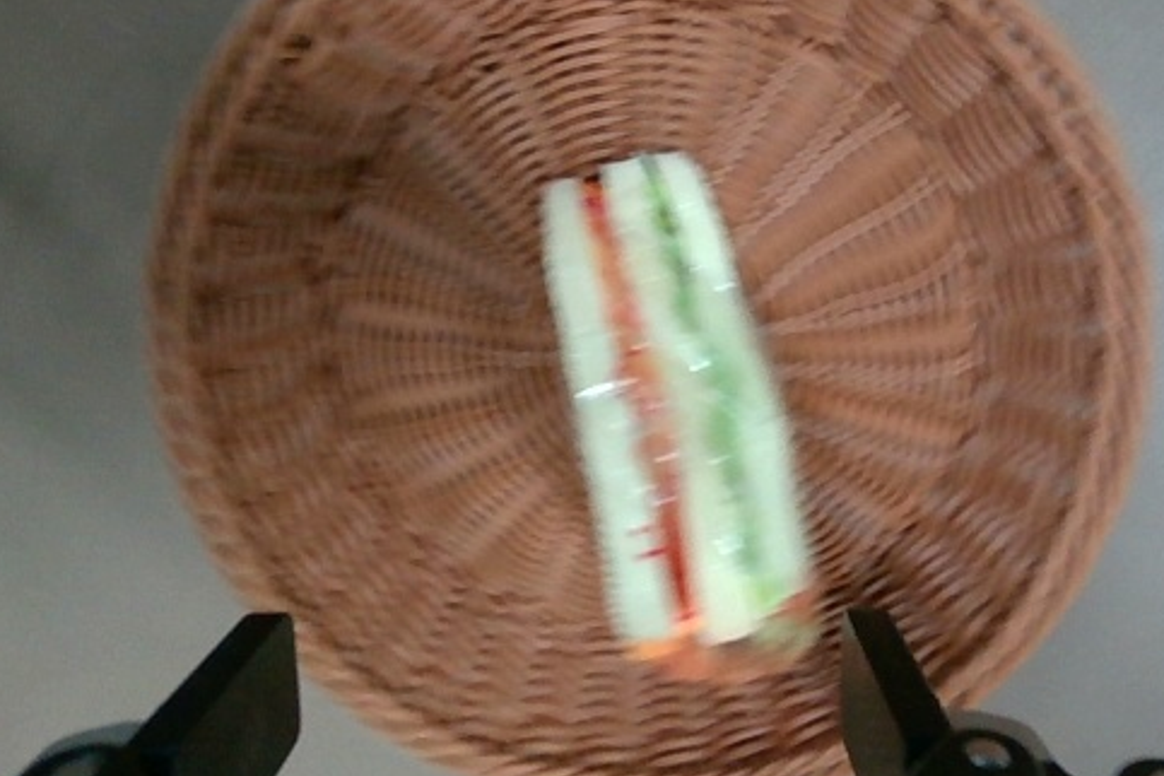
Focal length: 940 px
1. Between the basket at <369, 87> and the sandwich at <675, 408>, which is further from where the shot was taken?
The basket, by depth.
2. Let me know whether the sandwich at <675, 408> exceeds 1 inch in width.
yes
